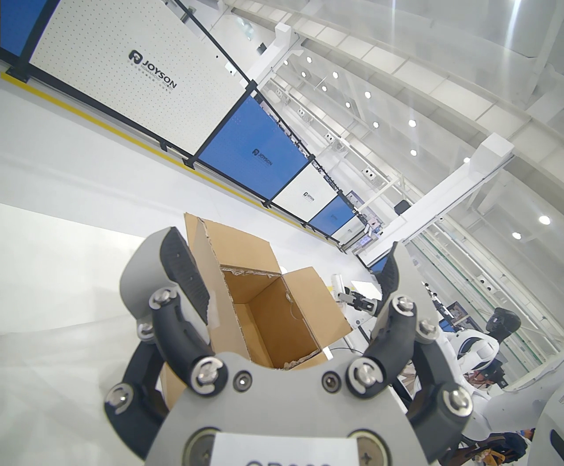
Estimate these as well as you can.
Can you tell how much farther the camera is from the spot at pixel x=432, y=258 than from the box at x=265, y=300 in cm? Round it. Say it as you would aloud.
six hundred eight centimetres
the spot at pixel x=224, y=173 further from lens than the spot at pixel x=104, y=271
Reply YES or NO.
YES
How much is the distance from the spot at pixel x=224, y=173 to the box at x=265, y=300 in cm? Round it. Say it as you would aloud.
two hundred forty-nine centimetres
Depth of the spot at pixel x=368, y=233 from the viewer in cm? Round it. Say it as you would aloud.
five hundred eighty-four centimetres
Need depth of the spot at pixel x=265, y=160 from the camera. [cm] Round it. Say it as you would aloud.
two hundred ninety-five centimetres
From this vantage point, how far off is the spot at pixel x=338, y=135 in cm? Round it. Say it as you would aloud.
six hundred eighty-nine centimetres
Could you work out the distance between the spot at pixel x=338, y=135 and the spot at pixel x=368, y=233 in cm? Round it. Say it as you would aloud.
three hundred forty-three centimetres
How far is the spot at pixel x=265, y=160 to the spot at pixel x=104, y=271 in cm? Round it. Say it as you would aloud.
two hundred seventy-seven centimetres
